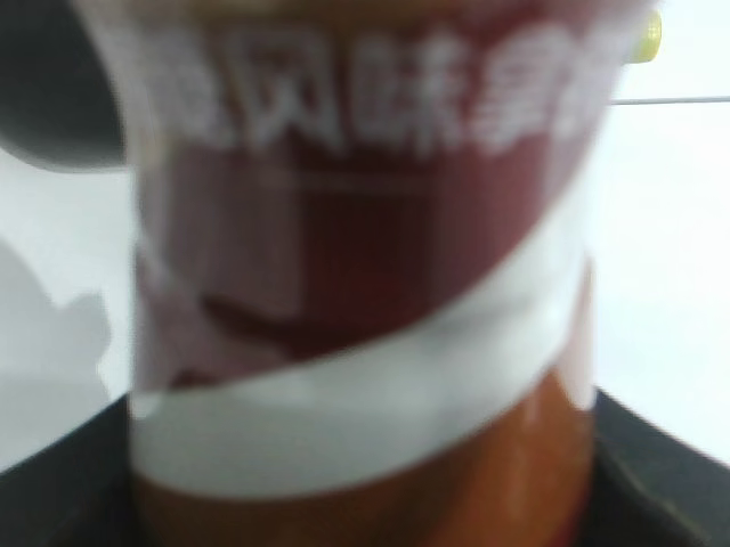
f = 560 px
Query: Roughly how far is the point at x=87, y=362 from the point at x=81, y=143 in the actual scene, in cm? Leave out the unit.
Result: 8
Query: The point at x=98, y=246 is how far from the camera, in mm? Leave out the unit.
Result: 194
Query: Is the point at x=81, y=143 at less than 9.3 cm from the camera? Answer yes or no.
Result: no
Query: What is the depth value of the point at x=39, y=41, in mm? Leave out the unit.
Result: 133
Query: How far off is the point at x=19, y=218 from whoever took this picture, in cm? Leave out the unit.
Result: 17
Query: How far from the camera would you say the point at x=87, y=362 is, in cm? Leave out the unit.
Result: 19
